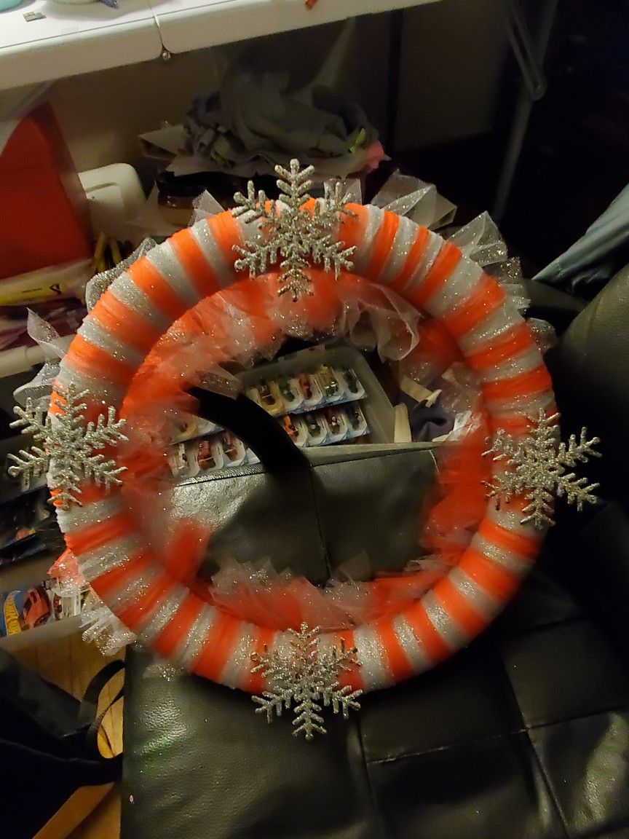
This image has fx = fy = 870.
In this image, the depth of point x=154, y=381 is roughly 0.729m.
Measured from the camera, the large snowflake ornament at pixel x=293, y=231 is 0.664m away.
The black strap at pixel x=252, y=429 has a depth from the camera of 0.829m.
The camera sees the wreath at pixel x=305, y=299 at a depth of 0.721m.
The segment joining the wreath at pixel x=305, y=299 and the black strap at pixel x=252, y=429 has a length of 0.162m.
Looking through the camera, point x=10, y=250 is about 1.002m away.
